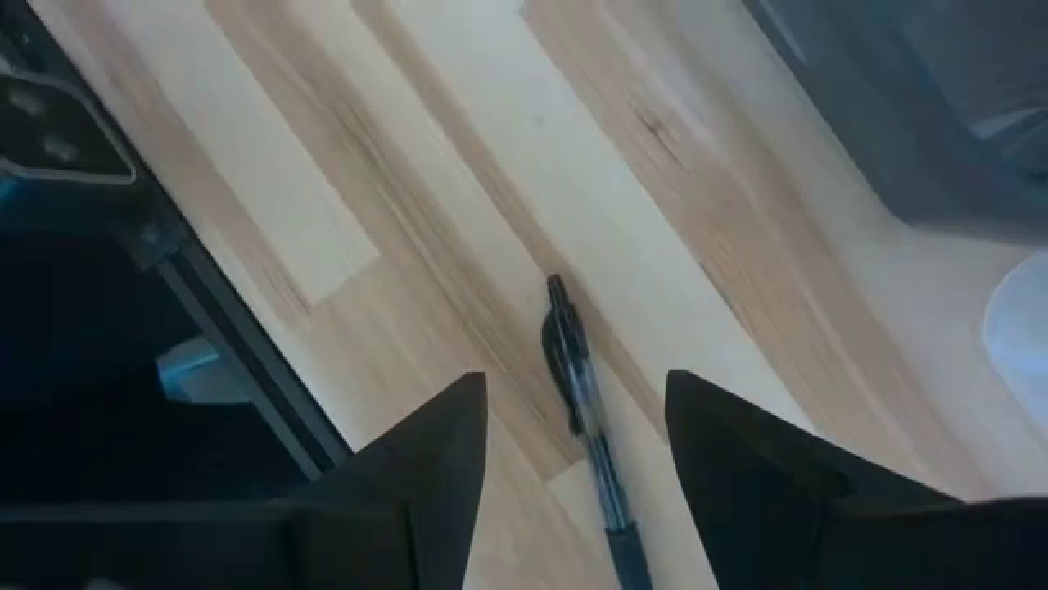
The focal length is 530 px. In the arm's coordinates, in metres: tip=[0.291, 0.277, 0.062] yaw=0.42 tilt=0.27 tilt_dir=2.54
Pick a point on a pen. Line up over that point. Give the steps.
Pen: at (565, 346)
Where the gripper would land: (588, 323)
Gap right in the image ≈ -0.008 m
Gap up in the image ≈ -0.007 m
Image right, in the arm's axes = (cos(yaw), sin(yaw)) = (cos(0.42), sin(0.42)) = (0.913, 0.408)
Image up, in the arm's axes = (-sin(yaw), cos(yaw)) = (-0.408, 0.913)
Move = gap right · image right + gap up · image up = -0.008 · (0.913, 0.408) + (-0.007) · (-0.408, 0.913) = (-0.004, -0.010) m
Goal = tip + move = (0.291, 0.277) + (-0.004, -0.010) = (0.287, 0.267) m
Distance to move = √((-0.004)² + (-0.010)²) = 0.011 m
Lined up before moving (within 0.02 m)? 0.011 < 0.02, so yes
